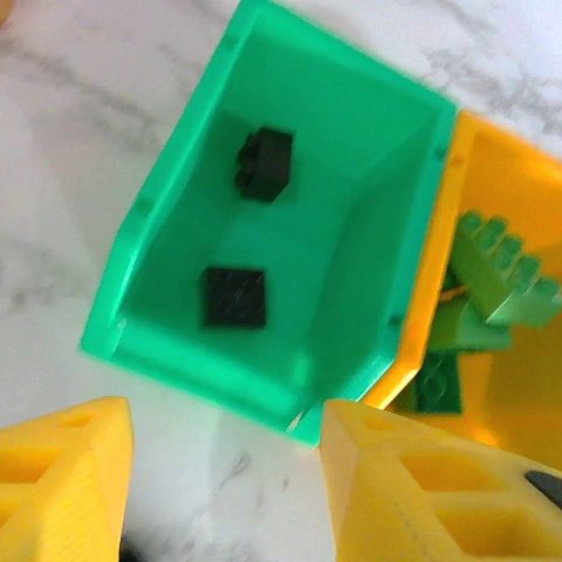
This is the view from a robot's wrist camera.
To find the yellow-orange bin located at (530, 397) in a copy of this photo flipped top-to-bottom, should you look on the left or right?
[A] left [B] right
B
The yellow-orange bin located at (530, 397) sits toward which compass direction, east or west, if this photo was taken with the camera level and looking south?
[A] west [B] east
A
